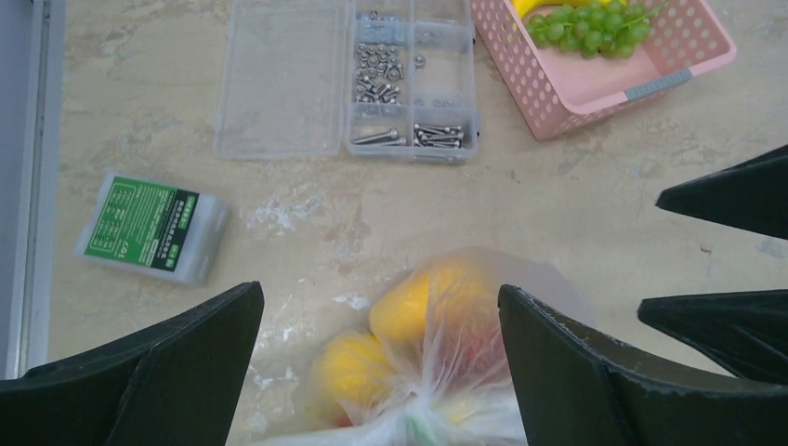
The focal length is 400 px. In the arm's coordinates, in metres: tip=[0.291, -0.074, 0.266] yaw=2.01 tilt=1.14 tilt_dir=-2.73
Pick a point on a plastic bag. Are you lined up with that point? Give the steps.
Plastic bag: at (406, 386)
Going straight down, the gripper lands at: (375, 322)
Gap right in the picture ≈ 0.020 m
Gap up in the picture ≈ -0.044 m
Picture right, in the arm's axes = (cos(yaw), sin(yaw)) = (cos(2.01), sin(2.01)) = (-0.425, 0.905)
Picture up, in the arm's axes = (-sin(yaw), cos(yaw)) = (-0.905, -0.425)
Move = gap right × picture right + gap up × picture up = 0.020 × (-0.425, 0.905) + (-0.044) × (-0.905, -0.425) = (0.031, 0.037) m
New position = tip + move = (0.291, -0.074) + (0.031, 0.037) = (0.322, -0.037) m
Length of the move = √(0.031² + 0.037²) = 0.048 m
Lined up (within 0.02 m)? 0.048 ≥ 0.02, so no
